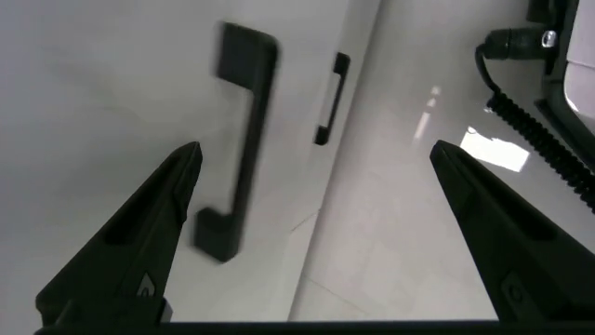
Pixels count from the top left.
[request] Let me know the depth of the surface at <349, 298>.
a: 64cm
b: 31cm
c: 275cm
d: 132cm
[reply] a
[request] Estimate the camera's range to the surface at <535, 41>.
a: 15cm
b: 94cm
c: 51cm
d: 28cm
[reply] d
[request] How far from the camera would you say the surface at <572, 37> is?
a: 106cm
b: 24cm
c: 50cm
d: 11cm
[reply] b
